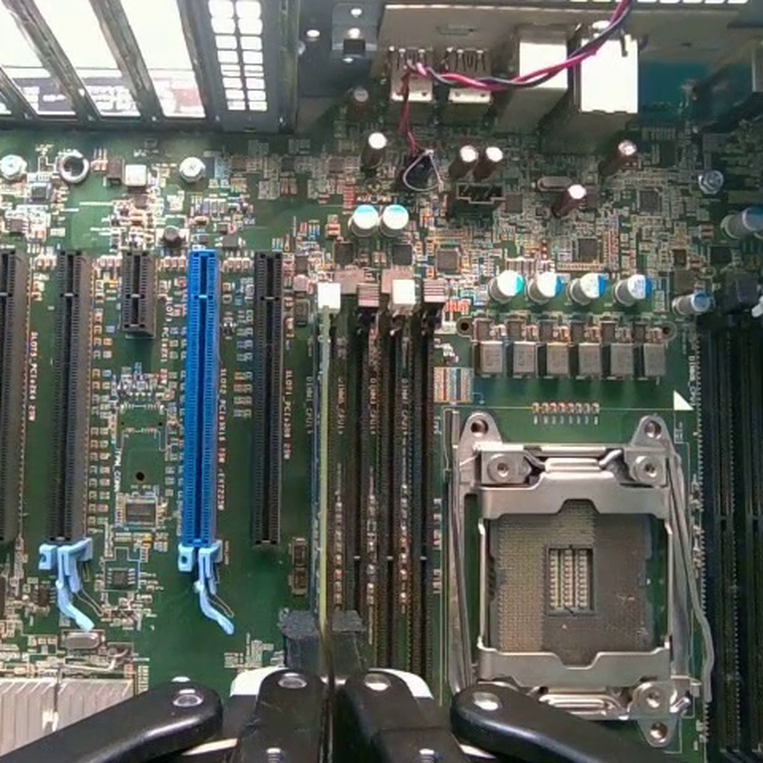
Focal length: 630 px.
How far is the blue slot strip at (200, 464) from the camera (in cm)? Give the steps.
Real span ≈ 11.0 cm
Opposite edges: (193, 250), (206, 617)
Span in the image = √((206 − 193)² + (617 − 250)²) = 367 px
Depth = focal length × real span / span in the image = 630 × 11.0 / 367 = 18.9 cm
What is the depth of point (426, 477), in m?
0.196
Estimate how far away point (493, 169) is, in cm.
19.6
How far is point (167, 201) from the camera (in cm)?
20.3
